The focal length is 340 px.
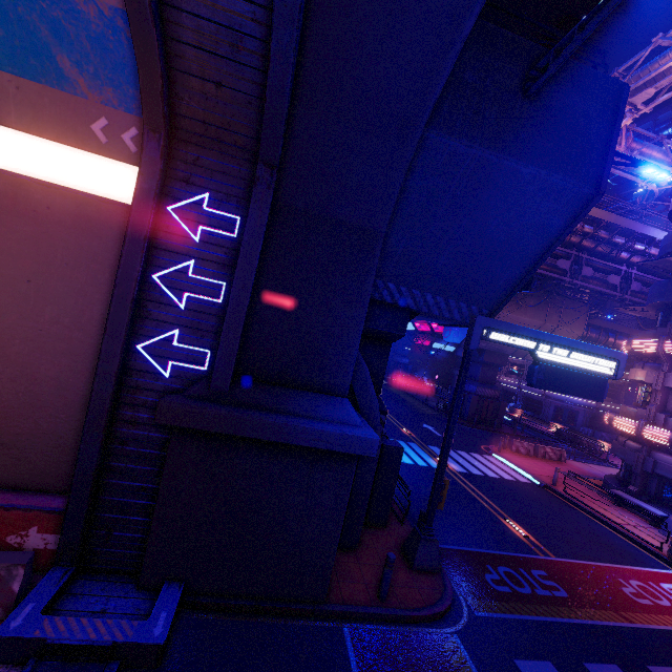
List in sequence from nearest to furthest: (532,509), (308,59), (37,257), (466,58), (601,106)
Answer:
(308,59)
(37,257)
(466,58)
(601,106)
(532,509)

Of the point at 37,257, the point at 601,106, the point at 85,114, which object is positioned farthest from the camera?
the point at 601,106

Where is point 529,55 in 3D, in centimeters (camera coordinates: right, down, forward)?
(443, -643, 769)

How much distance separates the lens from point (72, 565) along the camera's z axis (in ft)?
21.7

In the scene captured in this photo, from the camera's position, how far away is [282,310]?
7328mm

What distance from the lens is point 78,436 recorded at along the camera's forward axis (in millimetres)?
7199

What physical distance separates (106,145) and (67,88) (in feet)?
3.26

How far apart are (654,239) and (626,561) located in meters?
25.3

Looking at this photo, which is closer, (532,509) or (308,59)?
(308,59)

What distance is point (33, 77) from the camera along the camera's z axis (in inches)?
238

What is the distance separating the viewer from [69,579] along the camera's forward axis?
646cm

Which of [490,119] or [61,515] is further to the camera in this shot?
[490,119]

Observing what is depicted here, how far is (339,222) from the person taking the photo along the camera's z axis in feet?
24.4

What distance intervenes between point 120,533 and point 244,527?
2532mm

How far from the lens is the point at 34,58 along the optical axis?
5891 mm

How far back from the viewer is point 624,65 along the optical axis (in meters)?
20.6

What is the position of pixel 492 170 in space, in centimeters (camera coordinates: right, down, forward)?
(370, -390, 791)

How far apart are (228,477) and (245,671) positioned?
319 cm

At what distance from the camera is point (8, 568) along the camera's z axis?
18.9ft

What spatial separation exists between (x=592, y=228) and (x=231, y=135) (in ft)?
98.6

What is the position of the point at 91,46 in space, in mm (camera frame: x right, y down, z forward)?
(-4240, -5024, 5836)

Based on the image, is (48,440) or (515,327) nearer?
(48,440)

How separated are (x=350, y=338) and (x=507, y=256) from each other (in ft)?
18.0
